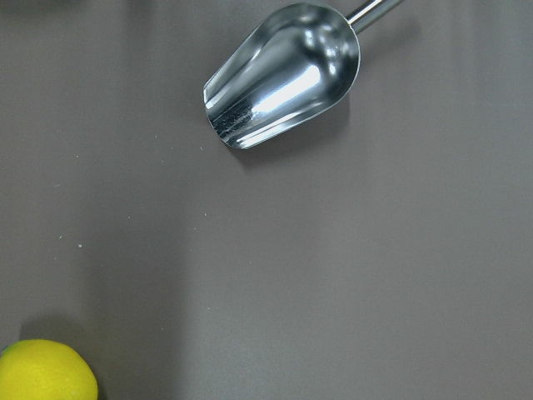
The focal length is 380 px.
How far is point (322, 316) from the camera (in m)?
0.362
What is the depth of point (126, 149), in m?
0.361
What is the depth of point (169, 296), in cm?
35.7
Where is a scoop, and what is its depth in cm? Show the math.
Location: (287, 79)
Endpoints: (265, 20), (339, 100)
Size in the image = √((339 − 265)² + (100 − 20)²) = 109 px
Real size ≈ 9.6 cm
Distance from the camera = focal length × real size / size in the image = 380 × 9.6 / 109 = 33.5 cm
